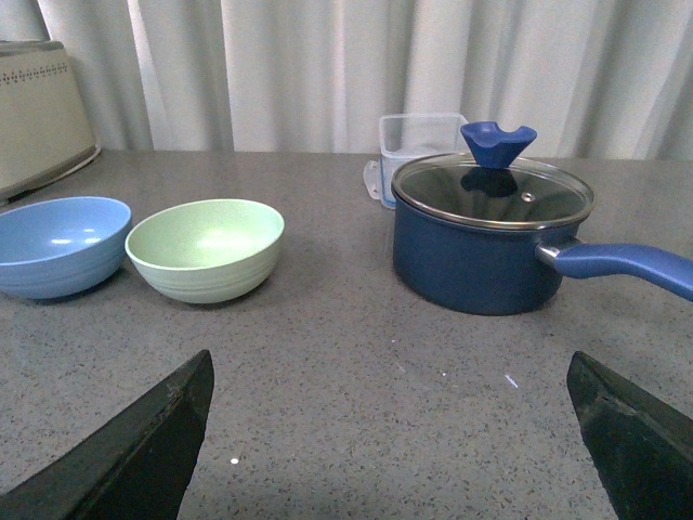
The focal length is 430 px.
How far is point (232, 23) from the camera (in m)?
0.657
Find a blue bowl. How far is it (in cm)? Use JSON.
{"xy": [61, 244], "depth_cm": 42.9}
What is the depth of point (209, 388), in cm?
9.8
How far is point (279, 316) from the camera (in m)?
0.357
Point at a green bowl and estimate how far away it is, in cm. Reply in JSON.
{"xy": [203, 251], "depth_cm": 42.2}
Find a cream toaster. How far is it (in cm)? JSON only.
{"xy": [47, 135], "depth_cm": 60.9}
